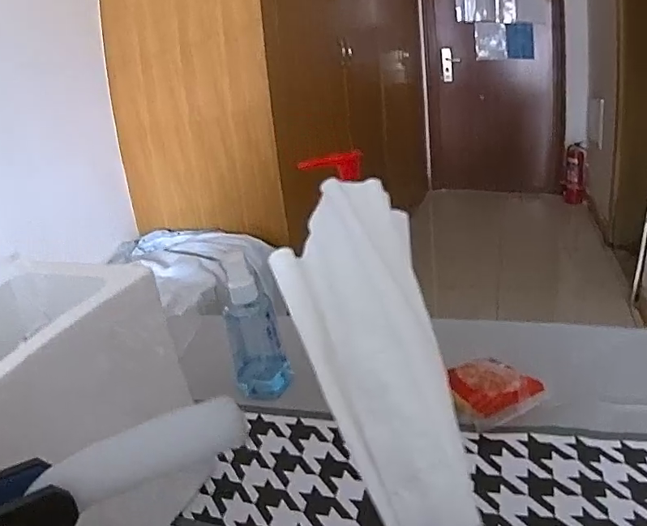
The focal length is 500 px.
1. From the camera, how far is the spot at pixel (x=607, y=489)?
25.8cm or so.
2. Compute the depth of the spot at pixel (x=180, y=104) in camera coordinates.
Depth: 144.9cm.
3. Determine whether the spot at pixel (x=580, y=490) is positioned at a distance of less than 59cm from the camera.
yes
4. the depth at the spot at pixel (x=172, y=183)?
It's roughly 157.8cm from the lens.
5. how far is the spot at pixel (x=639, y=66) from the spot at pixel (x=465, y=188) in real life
It's about 182.8cm.
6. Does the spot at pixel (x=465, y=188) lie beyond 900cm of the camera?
no
